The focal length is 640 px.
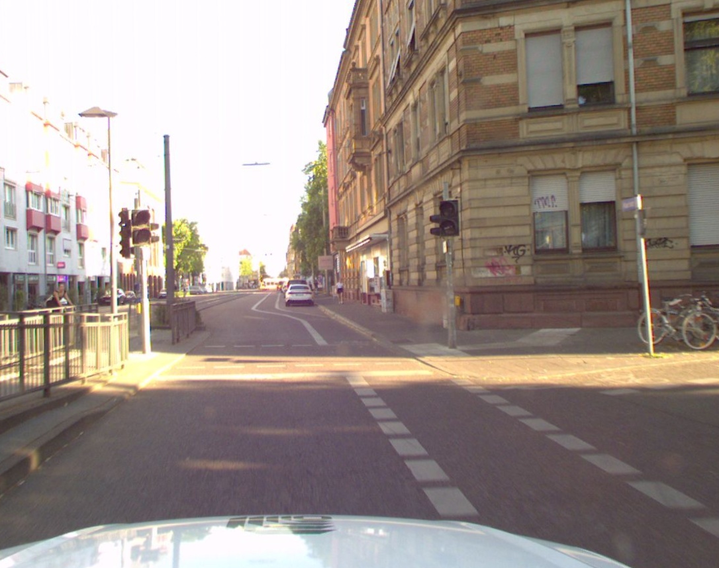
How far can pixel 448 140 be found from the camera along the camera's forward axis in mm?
19186

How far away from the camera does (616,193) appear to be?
17.4 metres

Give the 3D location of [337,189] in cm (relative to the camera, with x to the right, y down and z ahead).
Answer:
(-204, -763, 5279)

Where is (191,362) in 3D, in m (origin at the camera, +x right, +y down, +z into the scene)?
(-3.24, 1.47, 11.86)

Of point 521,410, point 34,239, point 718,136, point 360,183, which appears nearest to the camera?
point 521,410

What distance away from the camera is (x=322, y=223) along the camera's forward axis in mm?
69687

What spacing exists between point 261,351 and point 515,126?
9075mm

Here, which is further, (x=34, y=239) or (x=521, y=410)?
(x=34, y=239)

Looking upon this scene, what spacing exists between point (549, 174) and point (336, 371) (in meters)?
9.90

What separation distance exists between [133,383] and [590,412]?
598cm

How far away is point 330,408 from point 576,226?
39.1 ft

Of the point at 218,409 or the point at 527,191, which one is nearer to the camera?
the point at 218,409

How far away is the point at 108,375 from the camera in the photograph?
9564mm

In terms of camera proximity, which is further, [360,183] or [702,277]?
[360,183]

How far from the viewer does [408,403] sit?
25.4ft

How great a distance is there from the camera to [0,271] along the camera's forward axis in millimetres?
42176

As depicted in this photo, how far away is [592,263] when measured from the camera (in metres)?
17.4

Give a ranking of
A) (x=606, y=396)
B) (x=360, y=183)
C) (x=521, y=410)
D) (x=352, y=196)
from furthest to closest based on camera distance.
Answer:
(x=352, y=196)
(x=360, y=183)
(x=606, y=396)
(x=521, y=410)

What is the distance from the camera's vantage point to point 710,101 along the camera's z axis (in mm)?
16758

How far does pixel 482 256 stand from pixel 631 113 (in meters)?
4.97

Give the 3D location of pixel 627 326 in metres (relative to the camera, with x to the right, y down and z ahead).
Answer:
(6.38, 1.02, 16.78)

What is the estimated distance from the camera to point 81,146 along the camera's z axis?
59977 millimetres

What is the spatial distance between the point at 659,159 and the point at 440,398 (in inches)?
465
